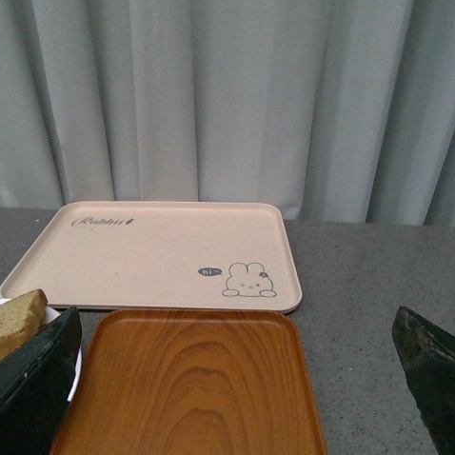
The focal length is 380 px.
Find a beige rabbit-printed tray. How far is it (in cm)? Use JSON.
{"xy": [104, 254], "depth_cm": 55.4}
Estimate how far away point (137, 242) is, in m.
0.579
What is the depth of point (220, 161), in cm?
61.9
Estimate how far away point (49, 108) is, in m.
0.599
